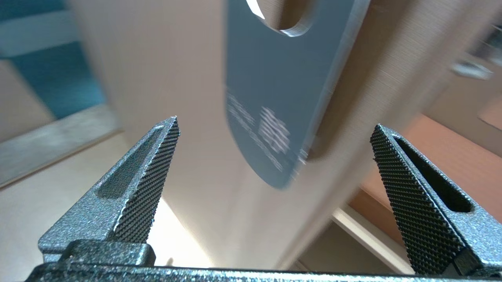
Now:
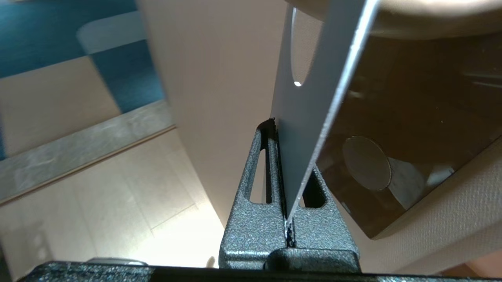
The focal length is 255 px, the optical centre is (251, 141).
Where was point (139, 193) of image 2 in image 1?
hidden
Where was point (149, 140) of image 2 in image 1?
[91, 146]
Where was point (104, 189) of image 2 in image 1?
[41, 203]
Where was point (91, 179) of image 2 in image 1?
[23, 194]
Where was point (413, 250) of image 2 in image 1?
[337, 162]
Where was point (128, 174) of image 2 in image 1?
[69, 183]
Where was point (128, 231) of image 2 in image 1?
hidden
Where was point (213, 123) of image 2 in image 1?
[163, 110]
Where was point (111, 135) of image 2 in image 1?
[45, 144]
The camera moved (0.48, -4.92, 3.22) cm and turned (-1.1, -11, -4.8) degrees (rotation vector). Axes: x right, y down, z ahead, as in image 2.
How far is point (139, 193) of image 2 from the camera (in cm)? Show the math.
Match in image 1: hidden, so can't triangulate
Depth ≈ 111.4 cm
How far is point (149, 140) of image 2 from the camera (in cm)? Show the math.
Match in image 1: (91, 146)
Lens distortion: small
Without the rotation = (91, 146) rotated by (1.1, 11, 4.8) degrees = (153, 131)
Parallax in y = 131 - 140 = -9 px, too small to triangulate
Depth ≈ 129.2 cm
